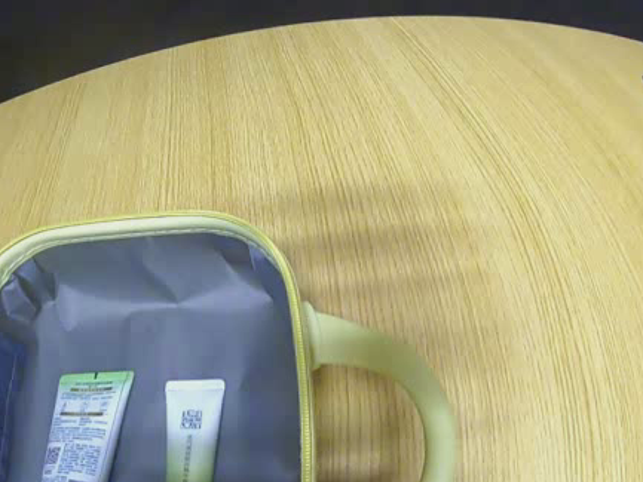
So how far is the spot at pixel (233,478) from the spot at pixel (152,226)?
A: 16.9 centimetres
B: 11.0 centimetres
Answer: A
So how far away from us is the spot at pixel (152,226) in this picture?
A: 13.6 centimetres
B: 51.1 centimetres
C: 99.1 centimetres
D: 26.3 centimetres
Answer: D
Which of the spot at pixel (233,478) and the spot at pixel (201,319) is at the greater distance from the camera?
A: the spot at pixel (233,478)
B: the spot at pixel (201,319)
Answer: B
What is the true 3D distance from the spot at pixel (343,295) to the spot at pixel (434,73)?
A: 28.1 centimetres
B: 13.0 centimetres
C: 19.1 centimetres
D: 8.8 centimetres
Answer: A
